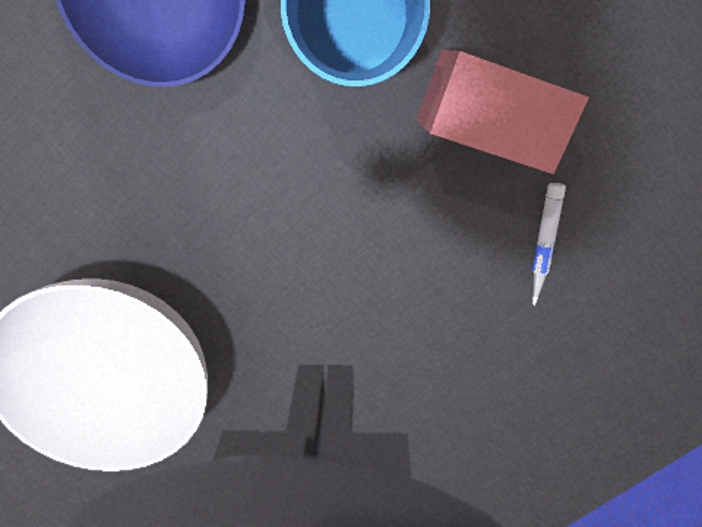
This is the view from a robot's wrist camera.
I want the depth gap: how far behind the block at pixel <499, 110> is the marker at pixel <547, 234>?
About 0.090 m
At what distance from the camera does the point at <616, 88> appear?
About 0.402 m
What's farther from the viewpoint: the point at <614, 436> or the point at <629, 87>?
The point at <614, 436>
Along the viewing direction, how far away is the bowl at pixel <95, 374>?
About 0.483 m
